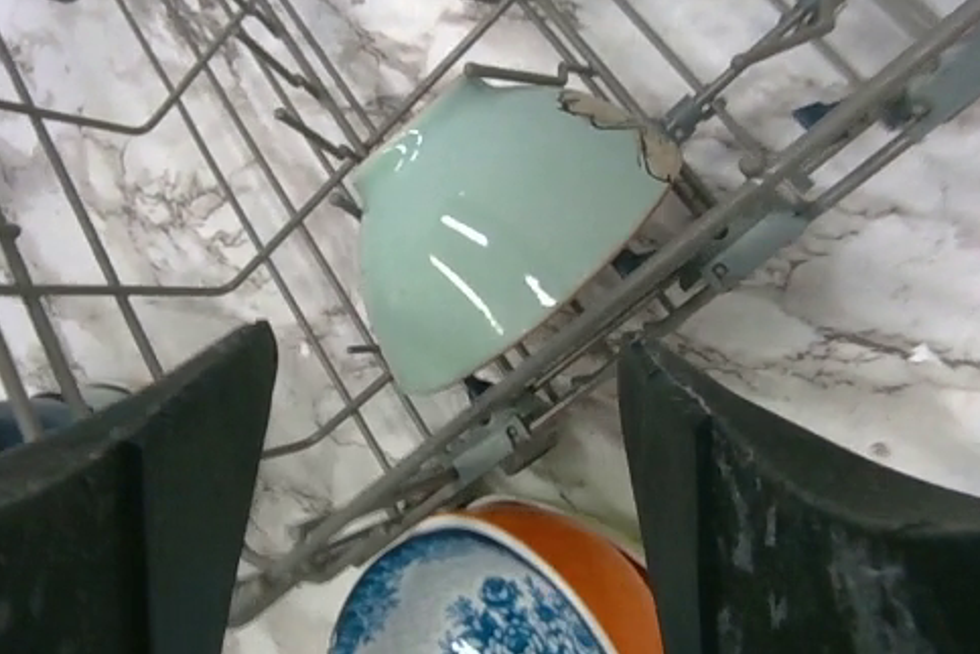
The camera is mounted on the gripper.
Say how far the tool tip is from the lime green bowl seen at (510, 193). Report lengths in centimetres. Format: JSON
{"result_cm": 7.5}
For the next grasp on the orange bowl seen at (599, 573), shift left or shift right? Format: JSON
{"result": "right"}
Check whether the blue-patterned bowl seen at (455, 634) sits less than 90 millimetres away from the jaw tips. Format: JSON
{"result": false}
